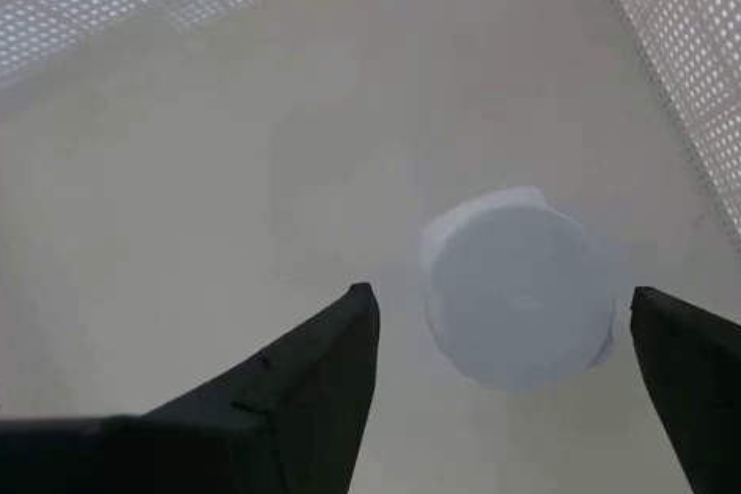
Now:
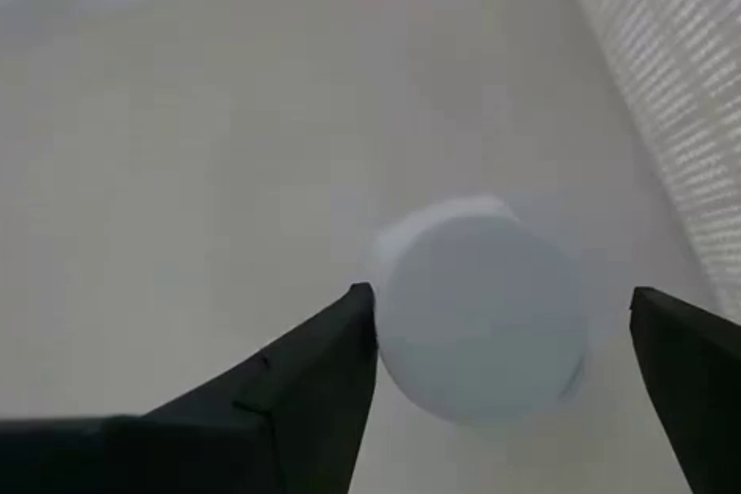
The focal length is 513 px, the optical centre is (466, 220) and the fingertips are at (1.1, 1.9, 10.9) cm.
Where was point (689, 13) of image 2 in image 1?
[719, 6]
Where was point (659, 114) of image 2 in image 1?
[695, 101]
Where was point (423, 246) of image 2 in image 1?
[462, 237]
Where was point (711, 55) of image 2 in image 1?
[740, 46]
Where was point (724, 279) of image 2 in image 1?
out of view
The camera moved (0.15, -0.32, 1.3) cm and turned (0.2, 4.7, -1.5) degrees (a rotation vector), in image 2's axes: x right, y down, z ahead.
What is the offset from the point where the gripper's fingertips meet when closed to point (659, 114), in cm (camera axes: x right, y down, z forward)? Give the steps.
Same point in image 1: (695, 101)
Lens distortion: small
Without the rotation = (695, 101) rotated by (-0.2, -4.7, 1.5) degrees = (649, 112)
Parallax in x = 649 − 659 = -10 px
Pixels from centre = 649 − 466 = 183 px
Depth = (focal length × move right − pixels from centre × move ahead) ÷ parallax = (513 × 0.15 − 183 × 1.3) ÷ (-10) = (76.95 − 237.9) ÷ (-10) = -160.95 ÷ (-10) = 16.1 cm
Right of the camera = (x − centre x) × depth ÷ focal length = (659 − 466) × 16.1 ÷ 513 = 6.1 cm
Down from the camera = (y − centre y) × depth ÷ focal length = (114 − 220) × 16.1 ÷ 513 = -3.3 cm
Offset = (right, down, depth) − fingertips = (6.1, -3.3, 16.1) − (1.1, 1.9, 10.9) = (5.0, -5.2, 5.2) cm
Would closing now pinch that exact spot? no
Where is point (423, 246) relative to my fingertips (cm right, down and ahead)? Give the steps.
Same point in image 1: (462, 237)
Lens distortion: small
Without the rotation = (462, 237) rotated by (-0.2, -4.7, 1.5) degrees = (419, 238)
Parallax in y = 238 − 246 = -8 px, too small to triangulate
Depth ≈ 10.0 cm
Right of the camera = (x − centre x) × depth ÷ focal length = (423 − 466) × 10.0 ÷ 513 = -0.8 cm
Down from the camera = (y − centre y) × depth ÷ focal length = (246 − 220) × 10.0 ÷ 513 = 0.5 cm
Offset = (right, down, depth) − fingertips = (-0.8, 0.5, 10.0) − (1.1, 1.9, 10.9) = (-1.9, -1.4, -0.9) cm
Would closing now pinch that exact spot? maybe
